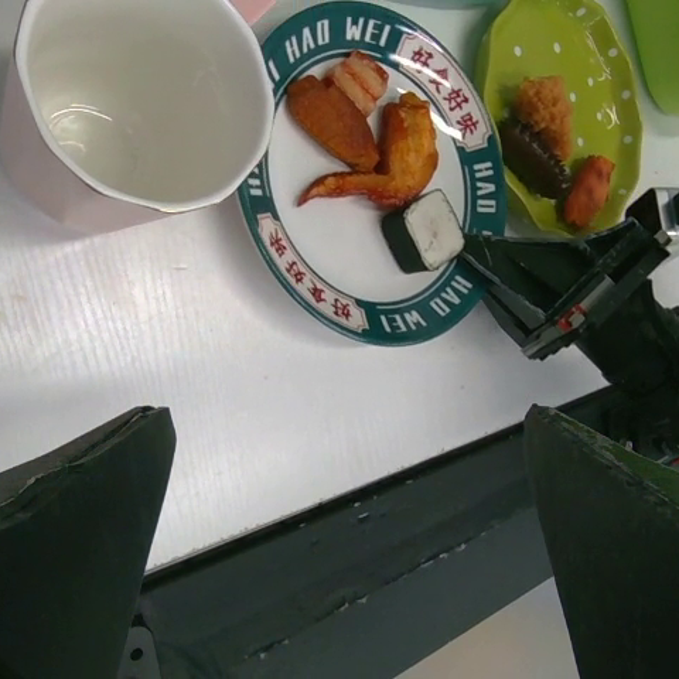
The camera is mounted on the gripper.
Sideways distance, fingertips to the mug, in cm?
10 centimeters left.
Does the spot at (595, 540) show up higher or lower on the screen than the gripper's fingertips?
Lower.
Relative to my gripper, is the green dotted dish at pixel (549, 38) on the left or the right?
Right.
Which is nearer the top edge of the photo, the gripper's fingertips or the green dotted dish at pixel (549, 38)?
The green dotted dish at pixel (549, 38).
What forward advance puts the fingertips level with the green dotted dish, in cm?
~40 centimeters.
